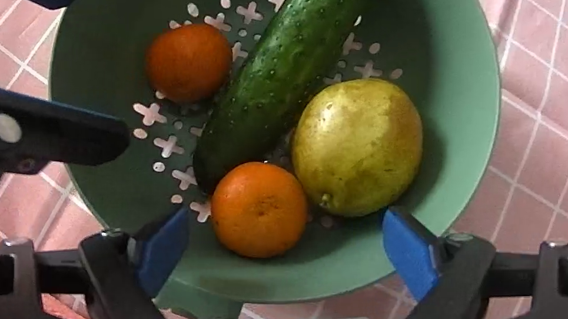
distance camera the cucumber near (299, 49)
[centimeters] 20.5
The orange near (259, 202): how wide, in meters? 0.043
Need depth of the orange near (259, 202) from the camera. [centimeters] 18.6
